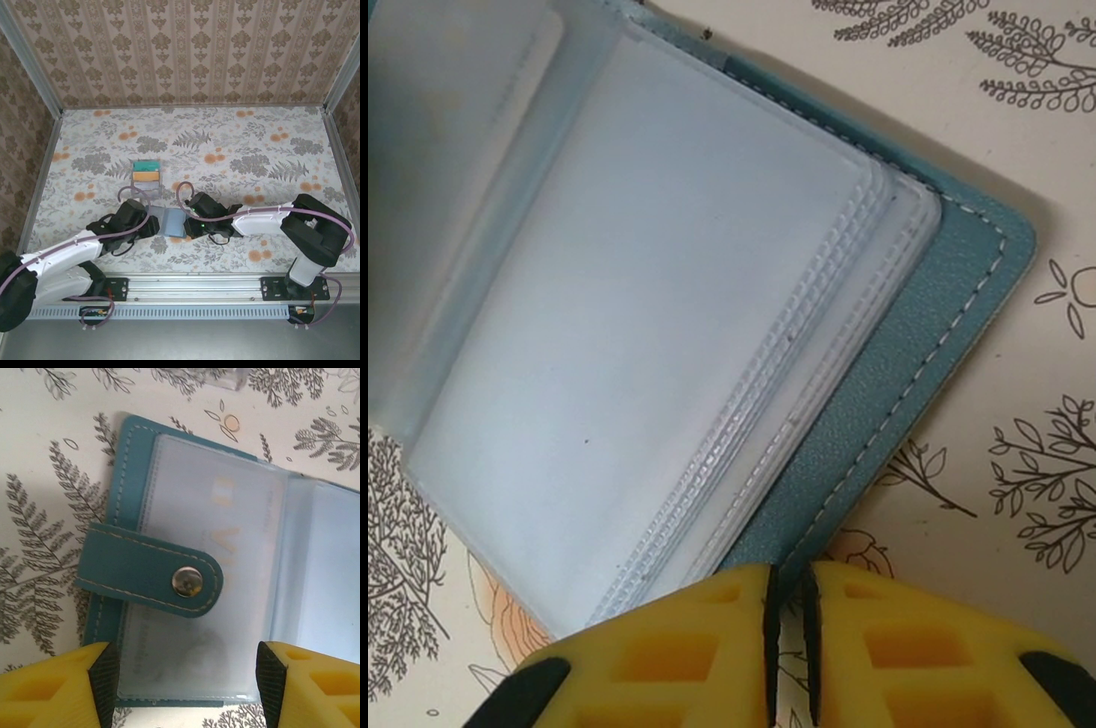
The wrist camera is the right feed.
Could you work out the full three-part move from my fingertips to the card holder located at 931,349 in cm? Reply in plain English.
To get to the card holder located at 931,349: 1.9 centimetres to the right, 3.9 centimetres up and 0.6 centimetres forward.
